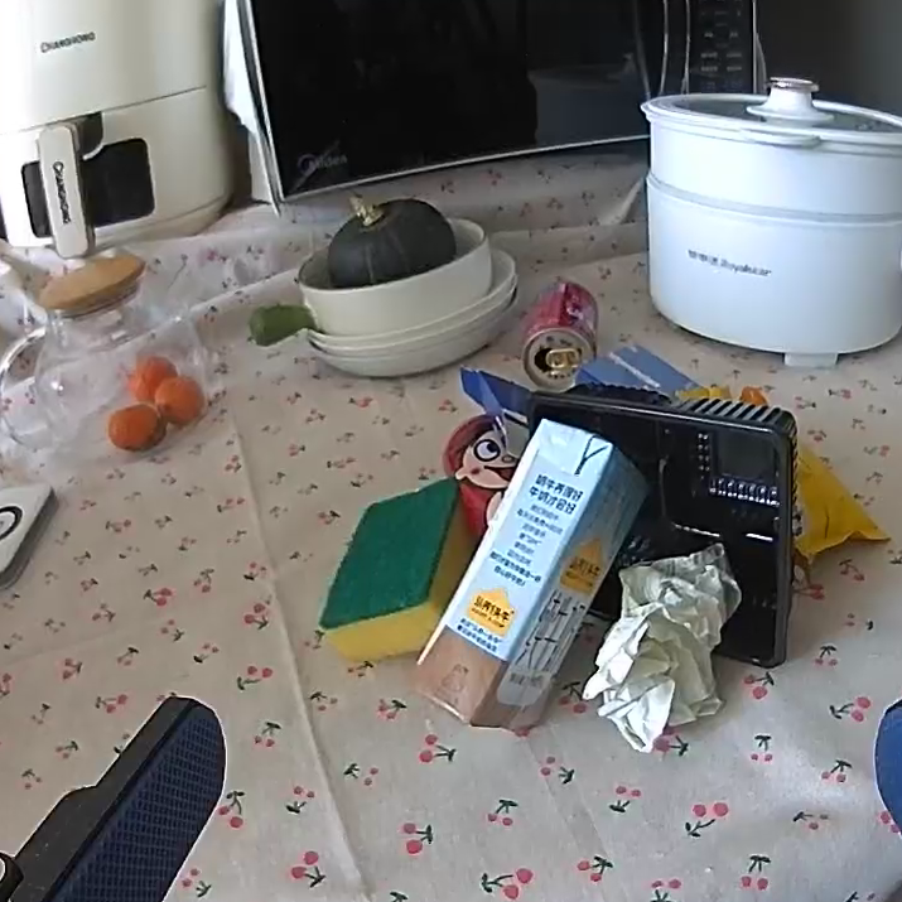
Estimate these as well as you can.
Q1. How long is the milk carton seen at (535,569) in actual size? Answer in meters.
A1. around 0.118 meters

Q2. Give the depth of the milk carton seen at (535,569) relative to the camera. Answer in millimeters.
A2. Somewhere near 285 millimeters.

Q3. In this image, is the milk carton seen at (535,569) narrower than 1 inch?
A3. no

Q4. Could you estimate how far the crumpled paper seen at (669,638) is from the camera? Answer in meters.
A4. Maybe 0.286 meters.

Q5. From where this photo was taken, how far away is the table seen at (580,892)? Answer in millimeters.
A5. Close to 249 millimeters.

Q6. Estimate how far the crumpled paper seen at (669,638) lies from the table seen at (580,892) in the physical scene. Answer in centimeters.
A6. About 10.1 centimeters apart.

